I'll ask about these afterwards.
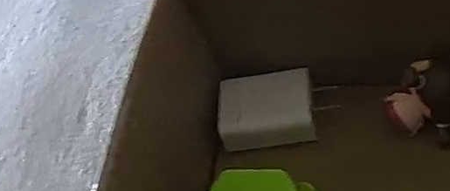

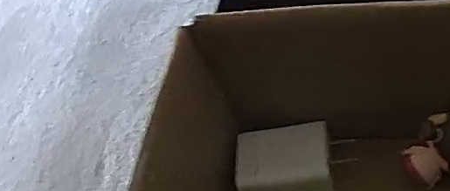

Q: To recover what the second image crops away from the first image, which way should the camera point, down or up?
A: down
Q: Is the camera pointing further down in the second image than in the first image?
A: no
